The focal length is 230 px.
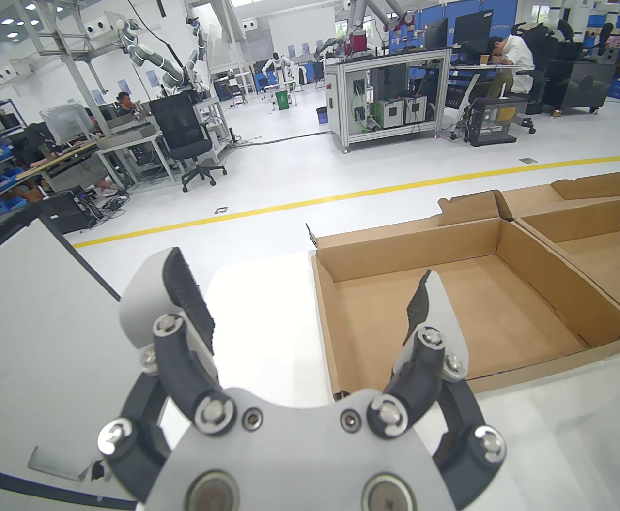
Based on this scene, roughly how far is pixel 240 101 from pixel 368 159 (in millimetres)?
4858

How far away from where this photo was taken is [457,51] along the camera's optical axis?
7.729ft

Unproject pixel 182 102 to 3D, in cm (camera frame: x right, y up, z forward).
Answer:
(-140.0, 182.7, 260.0)

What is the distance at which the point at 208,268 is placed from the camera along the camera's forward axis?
165.5 centimetres

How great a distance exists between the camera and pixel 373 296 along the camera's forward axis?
1.199 ft

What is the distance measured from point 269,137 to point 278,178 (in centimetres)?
176.8

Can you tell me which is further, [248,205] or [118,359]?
[248,205]

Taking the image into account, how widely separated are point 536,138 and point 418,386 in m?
3.80

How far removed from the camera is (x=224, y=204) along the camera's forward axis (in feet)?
7.78

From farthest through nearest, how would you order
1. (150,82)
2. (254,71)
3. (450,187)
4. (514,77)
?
1. (254,71)
2. (150,82)
3. (514,77)
4. (450,187)

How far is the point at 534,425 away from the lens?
0.21 metres

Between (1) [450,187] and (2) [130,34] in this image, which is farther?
(2) [130,34]

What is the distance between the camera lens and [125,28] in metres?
2.33

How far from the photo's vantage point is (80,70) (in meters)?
2.94

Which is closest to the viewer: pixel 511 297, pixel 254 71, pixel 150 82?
pixel 511 297

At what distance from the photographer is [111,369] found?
0.47 metres

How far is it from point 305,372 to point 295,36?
264.13 inches

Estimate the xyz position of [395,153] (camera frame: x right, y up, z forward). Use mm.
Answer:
(1053, 1203, 2594)

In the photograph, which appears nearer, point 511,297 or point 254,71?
point 511,297

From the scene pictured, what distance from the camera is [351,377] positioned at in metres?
0.25

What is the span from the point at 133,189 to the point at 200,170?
1.17 metres

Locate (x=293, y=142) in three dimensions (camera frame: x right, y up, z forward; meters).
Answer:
(-0.131, 1.802, 3.535)

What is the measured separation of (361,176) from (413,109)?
4.165 feet
